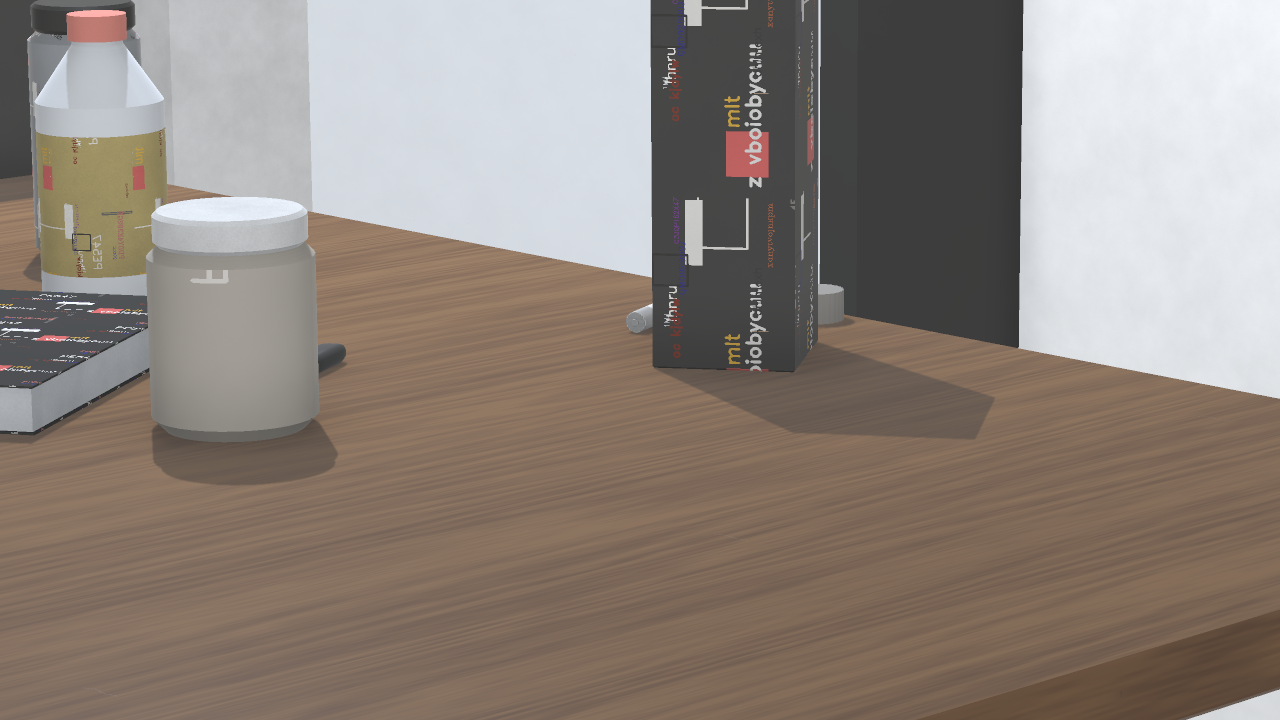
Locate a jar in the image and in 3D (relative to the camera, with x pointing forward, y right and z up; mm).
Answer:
[232,319], at (1621, -173, 17)

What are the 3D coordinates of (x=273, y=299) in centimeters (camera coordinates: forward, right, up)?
(162.6, -15.6, 2.6)

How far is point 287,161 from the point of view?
417.0 cm

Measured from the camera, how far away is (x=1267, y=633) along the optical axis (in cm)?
136.2

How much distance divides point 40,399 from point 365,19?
3943mm

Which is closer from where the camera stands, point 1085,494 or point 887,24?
point 1085,494

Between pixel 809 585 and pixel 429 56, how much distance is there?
419.0 cm

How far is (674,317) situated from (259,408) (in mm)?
232

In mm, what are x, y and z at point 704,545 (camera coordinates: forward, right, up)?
(1463, 25, -71)

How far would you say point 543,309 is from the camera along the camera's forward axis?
6.303 ft

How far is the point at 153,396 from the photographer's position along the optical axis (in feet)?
5.417

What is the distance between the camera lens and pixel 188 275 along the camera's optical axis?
1.620m

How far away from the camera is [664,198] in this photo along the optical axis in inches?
69.44

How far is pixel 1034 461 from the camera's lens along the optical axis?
1593 mm

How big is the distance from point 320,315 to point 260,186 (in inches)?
88.98

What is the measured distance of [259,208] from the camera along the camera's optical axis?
1.649 m

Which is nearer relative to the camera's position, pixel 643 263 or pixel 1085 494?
pixel 1085 494

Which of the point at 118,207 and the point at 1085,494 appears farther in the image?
the point at 118,207
